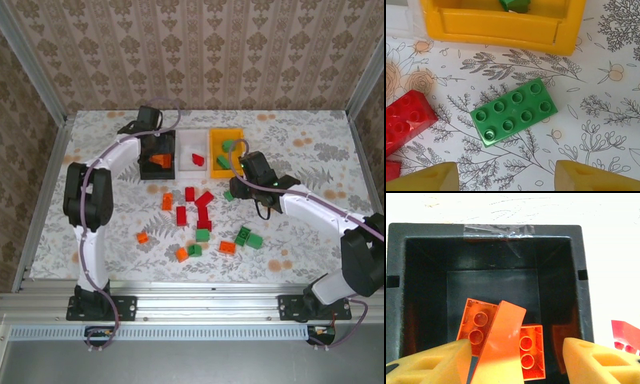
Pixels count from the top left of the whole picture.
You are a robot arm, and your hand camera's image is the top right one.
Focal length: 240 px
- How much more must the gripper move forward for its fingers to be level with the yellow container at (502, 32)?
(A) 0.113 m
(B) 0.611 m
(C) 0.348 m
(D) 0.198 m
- (A) 0.113 m
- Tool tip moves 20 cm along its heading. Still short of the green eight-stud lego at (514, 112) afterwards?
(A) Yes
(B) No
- (B) No
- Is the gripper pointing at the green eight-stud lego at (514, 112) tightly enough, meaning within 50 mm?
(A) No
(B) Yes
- (B) Yes
